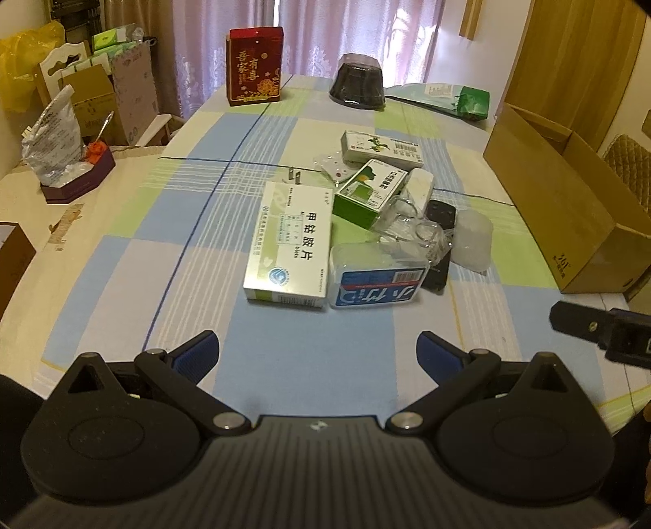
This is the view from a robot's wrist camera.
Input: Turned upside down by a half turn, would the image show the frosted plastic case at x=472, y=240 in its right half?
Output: No.
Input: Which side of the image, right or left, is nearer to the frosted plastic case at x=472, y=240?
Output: Right.
